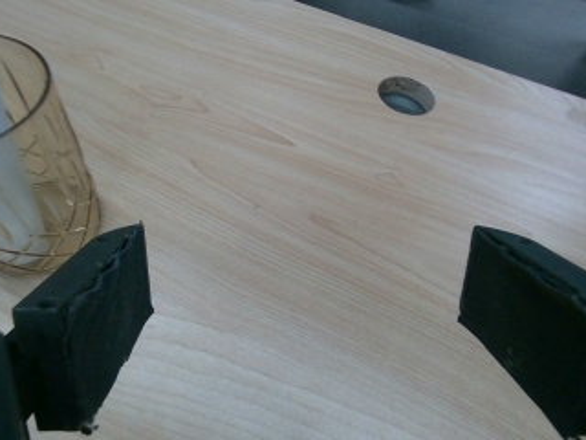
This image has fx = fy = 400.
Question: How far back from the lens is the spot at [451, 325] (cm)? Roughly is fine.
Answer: ~24cm

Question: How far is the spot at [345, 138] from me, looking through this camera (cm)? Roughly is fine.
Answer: ~31cm

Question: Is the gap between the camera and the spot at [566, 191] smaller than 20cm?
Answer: no

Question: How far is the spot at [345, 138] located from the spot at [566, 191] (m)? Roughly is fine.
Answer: ~0.17m

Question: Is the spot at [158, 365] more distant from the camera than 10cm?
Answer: yes

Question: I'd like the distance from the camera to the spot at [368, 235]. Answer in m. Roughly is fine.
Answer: ~0.26m

